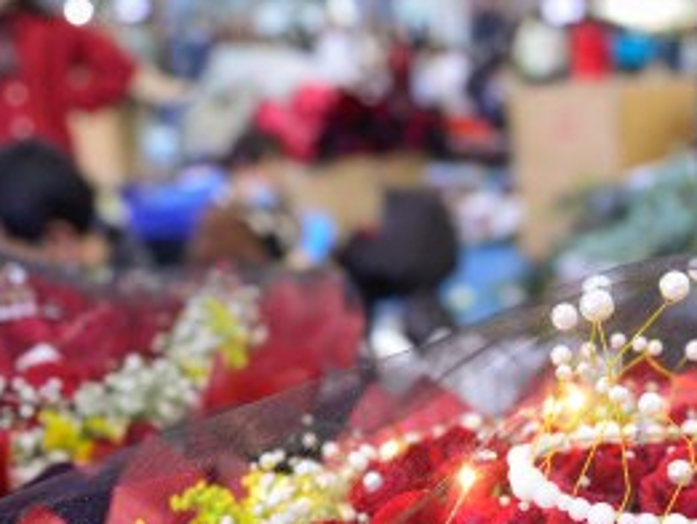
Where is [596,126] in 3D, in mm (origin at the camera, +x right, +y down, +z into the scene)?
(998, -539, 4719)

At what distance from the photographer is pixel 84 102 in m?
3.83

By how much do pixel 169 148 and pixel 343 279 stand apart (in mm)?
5938

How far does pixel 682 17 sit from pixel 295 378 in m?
9.30

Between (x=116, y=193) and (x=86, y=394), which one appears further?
(x=116, y=193)

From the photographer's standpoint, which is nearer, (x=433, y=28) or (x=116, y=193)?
(x=116, y=193)

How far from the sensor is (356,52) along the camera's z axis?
906 centimetres

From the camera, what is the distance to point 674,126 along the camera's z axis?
496 cm

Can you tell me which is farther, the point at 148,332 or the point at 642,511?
the point at 148,332

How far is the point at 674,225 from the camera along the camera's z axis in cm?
364

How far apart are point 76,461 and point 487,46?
869cm

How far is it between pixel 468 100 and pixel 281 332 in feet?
22.8

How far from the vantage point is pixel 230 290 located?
5.54ft

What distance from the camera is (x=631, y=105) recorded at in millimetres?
4690

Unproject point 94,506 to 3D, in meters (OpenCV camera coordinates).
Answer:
(-0.19, 0.18, 0.89)

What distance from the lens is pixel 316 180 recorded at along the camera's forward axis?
4740 mm

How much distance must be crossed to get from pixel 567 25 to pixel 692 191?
12.5 feet

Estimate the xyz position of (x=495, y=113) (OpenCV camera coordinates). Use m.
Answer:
(0.98, -0.97, 7.86)

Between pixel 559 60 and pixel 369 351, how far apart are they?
17.0 feet

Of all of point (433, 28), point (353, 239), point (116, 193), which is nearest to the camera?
point (353, 239)

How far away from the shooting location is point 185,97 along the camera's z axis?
497 cm

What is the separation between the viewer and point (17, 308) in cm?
153

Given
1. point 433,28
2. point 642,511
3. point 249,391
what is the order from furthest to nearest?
point 433,28, point 249,391, point 642,511
